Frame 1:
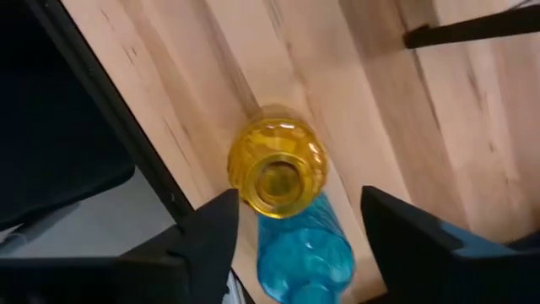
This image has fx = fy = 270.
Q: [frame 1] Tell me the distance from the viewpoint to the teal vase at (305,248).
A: approx. 6.1 in
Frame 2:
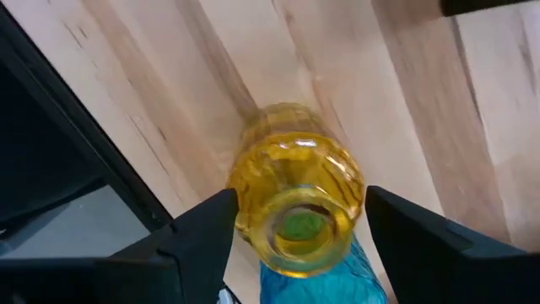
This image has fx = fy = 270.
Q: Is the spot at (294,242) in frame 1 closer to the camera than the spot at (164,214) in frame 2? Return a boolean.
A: true
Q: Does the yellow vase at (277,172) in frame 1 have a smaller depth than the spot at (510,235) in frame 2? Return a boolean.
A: true
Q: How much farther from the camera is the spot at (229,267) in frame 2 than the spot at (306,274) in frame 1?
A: 2.3 in
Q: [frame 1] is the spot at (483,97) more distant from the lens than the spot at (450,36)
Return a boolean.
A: true
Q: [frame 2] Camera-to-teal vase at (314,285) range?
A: approx. 4.6 in
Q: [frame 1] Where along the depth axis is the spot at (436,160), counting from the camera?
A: approx. 9.4 in
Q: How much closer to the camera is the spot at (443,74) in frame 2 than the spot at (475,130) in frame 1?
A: 2.4 in
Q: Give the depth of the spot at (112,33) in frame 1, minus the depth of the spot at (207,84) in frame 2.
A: 1.5 in
